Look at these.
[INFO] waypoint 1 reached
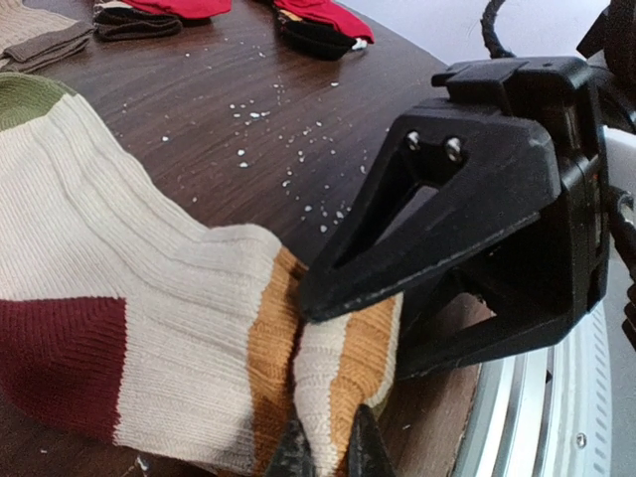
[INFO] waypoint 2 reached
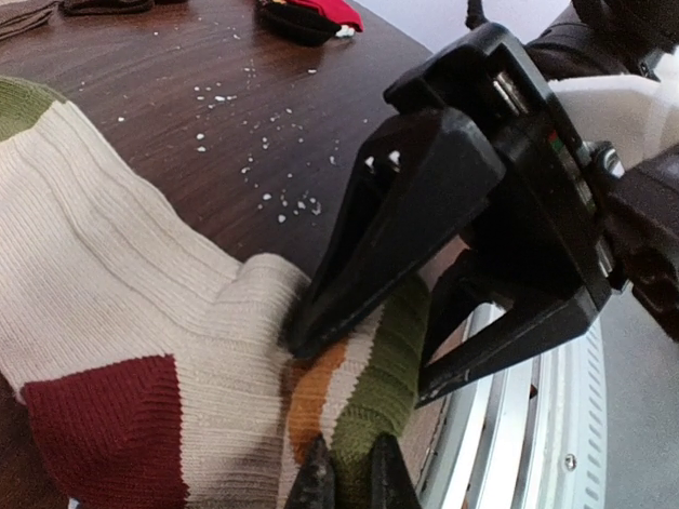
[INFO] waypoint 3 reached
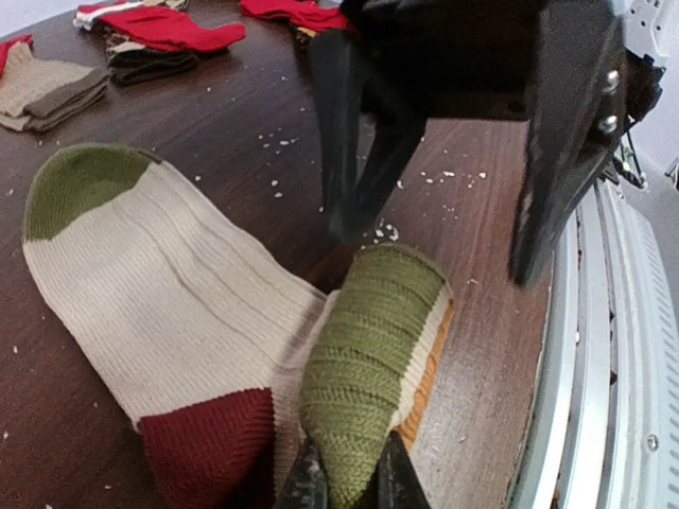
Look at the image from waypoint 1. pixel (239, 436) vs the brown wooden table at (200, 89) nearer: pixel (239, 436)
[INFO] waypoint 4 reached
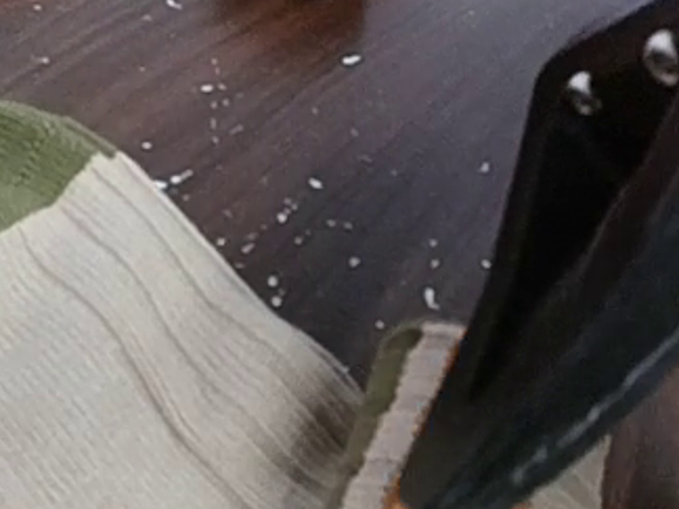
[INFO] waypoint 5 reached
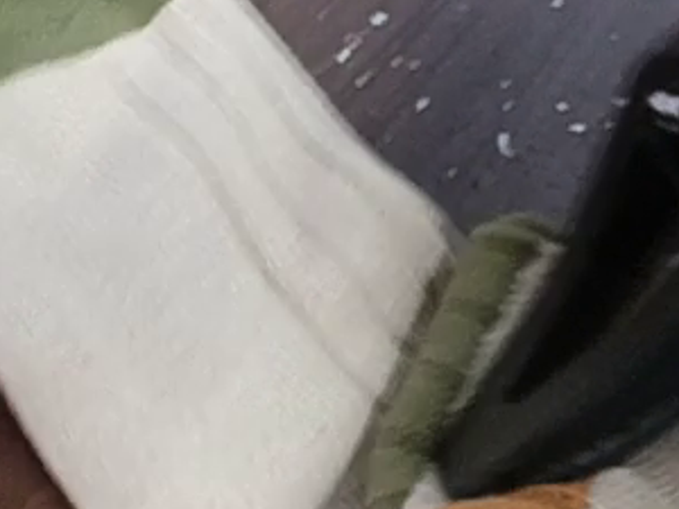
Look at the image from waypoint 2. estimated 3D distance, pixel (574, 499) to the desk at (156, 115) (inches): 12
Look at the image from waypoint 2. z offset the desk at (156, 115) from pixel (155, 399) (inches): 3
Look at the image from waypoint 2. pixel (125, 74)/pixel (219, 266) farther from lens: pixel (125, 74)
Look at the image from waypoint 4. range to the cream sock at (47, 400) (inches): 5
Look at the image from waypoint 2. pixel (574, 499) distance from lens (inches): 5
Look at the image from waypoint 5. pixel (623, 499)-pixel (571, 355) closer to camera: pixel (623, 499)
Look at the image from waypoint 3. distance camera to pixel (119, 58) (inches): 8
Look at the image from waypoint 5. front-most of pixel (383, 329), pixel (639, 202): pixel (639, 202)
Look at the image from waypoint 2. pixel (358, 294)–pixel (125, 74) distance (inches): 7
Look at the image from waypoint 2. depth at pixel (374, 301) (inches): 4
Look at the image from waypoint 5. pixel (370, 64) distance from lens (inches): 7
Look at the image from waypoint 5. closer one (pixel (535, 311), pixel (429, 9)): pixel (535, 311)
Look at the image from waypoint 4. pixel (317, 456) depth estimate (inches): 5
